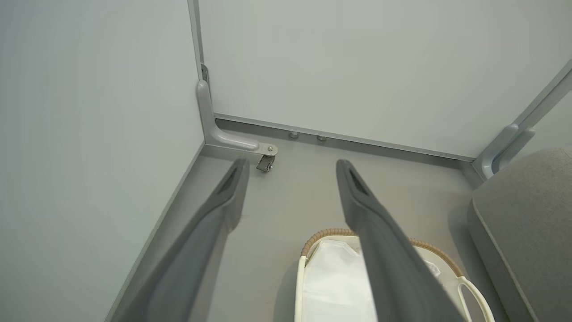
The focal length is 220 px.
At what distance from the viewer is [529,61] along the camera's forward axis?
0.529m

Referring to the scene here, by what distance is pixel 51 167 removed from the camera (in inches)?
7.94

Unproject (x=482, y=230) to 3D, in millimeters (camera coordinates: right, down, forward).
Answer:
(471, 186, 511)

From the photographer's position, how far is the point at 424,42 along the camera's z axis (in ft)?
1.725

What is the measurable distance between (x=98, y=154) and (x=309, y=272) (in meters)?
0.377

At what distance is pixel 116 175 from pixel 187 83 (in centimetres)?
23.9

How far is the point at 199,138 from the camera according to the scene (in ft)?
1.900

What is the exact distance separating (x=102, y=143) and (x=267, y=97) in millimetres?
459

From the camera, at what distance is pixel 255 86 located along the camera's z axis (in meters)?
0.638

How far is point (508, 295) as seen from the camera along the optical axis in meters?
0.425

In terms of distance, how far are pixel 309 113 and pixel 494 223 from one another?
0.534 meters

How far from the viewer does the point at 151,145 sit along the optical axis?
370 millimetres

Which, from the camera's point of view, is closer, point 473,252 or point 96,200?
point 96,200

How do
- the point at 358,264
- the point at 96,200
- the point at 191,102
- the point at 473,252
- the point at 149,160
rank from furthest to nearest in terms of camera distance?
1. the point at 473,252
2. the point at 191,102
3. the point at 358,264
4. the point at 149,160
5. the point at 96,200

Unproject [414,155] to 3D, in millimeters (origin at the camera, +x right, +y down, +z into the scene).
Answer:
(487, 8, 837)

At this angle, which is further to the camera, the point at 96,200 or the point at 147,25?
the point at 147,25

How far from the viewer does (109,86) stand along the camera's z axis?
0.258 m

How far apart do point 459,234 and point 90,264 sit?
82.6cm

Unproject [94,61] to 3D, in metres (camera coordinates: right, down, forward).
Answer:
(-0.211, -0.101, 0.229)

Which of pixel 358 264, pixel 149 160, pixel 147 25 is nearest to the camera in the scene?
pixel 147 25

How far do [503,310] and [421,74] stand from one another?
1.976 ft

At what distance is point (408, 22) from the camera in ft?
1.634

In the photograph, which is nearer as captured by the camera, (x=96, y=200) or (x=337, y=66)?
(x=96, y=200)
